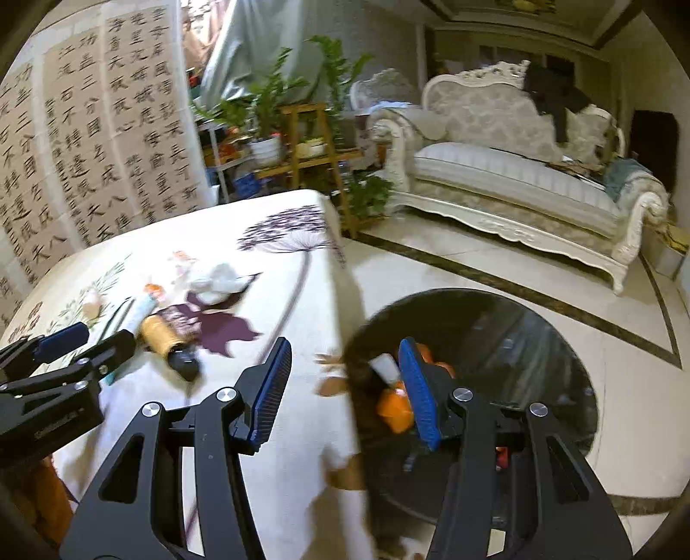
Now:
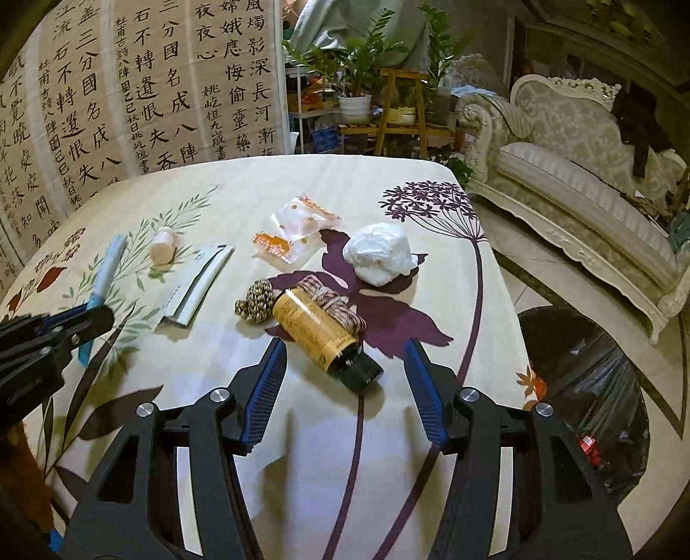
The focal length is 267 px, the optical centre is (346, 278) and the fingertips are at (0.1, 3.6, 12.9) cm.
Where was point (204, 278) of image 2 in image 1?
[114, 322]
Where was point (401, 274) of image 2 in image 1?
[231, 292]
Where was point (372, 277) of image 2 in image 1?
[207, 298]
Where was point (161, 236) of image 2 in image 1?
[88, 298]
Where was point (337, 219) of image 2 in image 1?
[197, 261]
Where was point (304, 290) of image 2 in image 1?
[159, 317]
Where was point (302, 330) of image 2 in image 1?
[152, 341]
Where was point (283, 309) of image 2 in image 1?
[144, 330]
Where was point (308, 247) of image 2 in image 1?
[177, 287]
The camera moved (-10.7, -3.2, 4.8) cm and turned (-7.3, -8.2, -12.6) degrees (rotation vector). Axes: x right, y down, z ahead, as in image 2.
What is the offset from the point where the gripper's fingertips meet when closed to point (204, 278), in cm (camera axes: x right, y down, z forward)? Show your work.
Match in image 1: (114, 322)
Lens distortion: noticeable, but triangulation still works here
With the camera's turn undone = (114, 322) rotated by (7.3, 8.2, 12.6) degrees = (174, 243)
Disparity in y = 243 - 278 = -35 px
Pixels from centre = 243 - 278 = -35 px
Depth = (focal length * move down - pixels from centre * move ahead) / disparity = (267 * (-3.2) - (-35) * 4.8) / (-35) = (-854.4 - (-168)) / (-35) = -686.4 / (-35) = 19.6 cm
Right of the camera: about -11.6 cm
Down from the camera: about 0.0 cm
Offset = (right, down, depth) - fingertips = (-11.6, 0.0, 19.6) - (0.1, 3.6, 12.9) = (-11.7, -3.6, 6.7) cm
Would closing now pinch that exact spot? no
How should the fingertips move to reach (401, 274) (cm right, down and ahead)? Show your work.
Match in image 1: (231, 292)
Lens distortion: small
With the camera's turn undone = (231, 292) rotated by (7.3, 8.2, 12.6) degrees = (276, 238)
Disparity in x = 276 - 401 = -125 px
Pixels from centre = 276 - 346 = -70 px
Depth = (focal length * move right - pixels from centre * move ahead) / disparity = (267 * (-10.7) - (-70) * 4.8) / (-125) = (-2856.9 - (-336)) / (-125) = -2520.9 / (-125) = 20.2 cm
Right of the camera = (x - centre x) * depth / focal length = (401 - 346) * 20.2 / 267 = 4.2 cm
Down from the camera = (y - centre y) * depth / focal length = (274 - 278) * 20.2 / 267 = -0.3 cm
Offset = (right, down, depth) - fingertips = (4.2, -0.3, 20.2) - (0.1, 3.6, 12.9) = (4.1, -3.9, 7.3) cm
Would closing now pinch that exact spot? no
